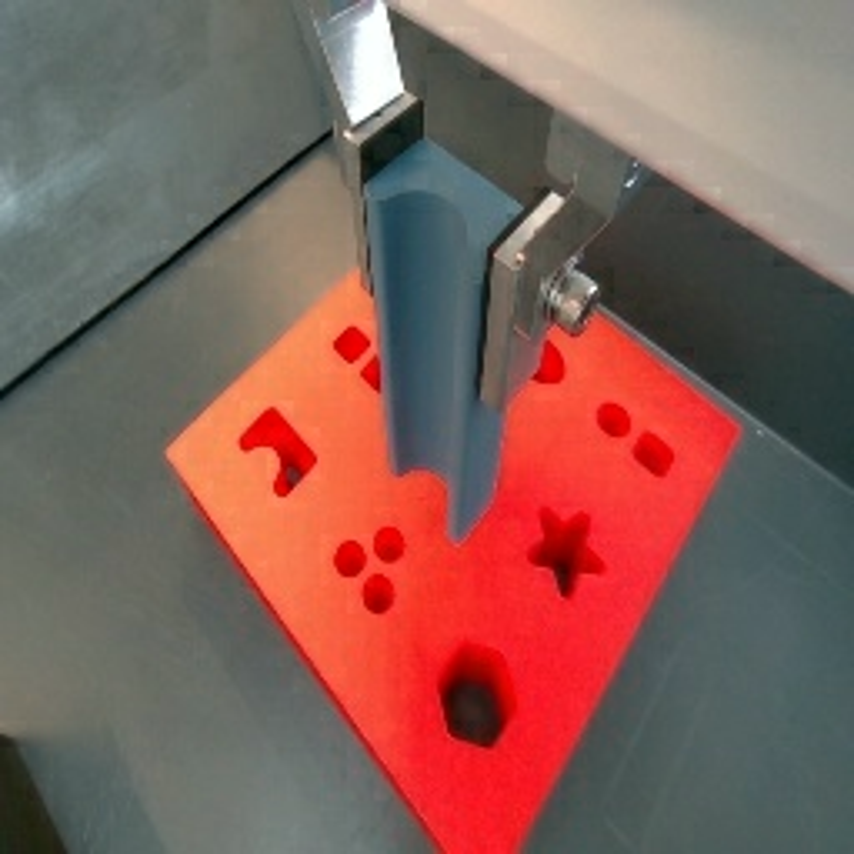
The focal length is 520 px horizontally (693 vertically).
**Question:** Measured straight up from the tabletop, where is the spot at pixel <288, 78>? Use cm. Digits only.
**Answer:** 3.2

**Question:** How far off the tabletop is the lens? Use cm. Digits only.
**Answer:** 28.9

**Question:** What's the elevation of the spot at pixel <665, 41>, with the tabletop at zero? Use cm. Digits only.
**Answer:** 25.6

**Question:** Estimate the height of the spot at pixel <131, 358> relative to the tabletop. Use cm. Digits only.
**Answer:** 0.0

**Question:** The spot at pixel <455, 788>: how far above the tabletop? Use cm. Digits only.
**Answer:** 5.0

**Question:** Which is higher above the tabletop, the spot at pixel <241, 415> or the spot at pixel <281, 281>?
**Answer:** spot at pixel <241, 415>

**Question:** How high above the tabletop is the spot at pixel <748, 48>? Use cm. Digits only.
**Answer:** 25.8

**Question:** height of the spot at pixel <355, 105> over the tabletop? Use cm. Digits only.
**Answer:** 22.0

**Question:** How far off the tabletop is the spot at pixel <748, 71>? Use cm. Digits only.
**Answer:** 25.7

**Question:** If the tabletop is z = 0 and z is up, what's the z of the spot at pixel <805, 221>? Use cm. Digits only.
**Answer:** 24.8

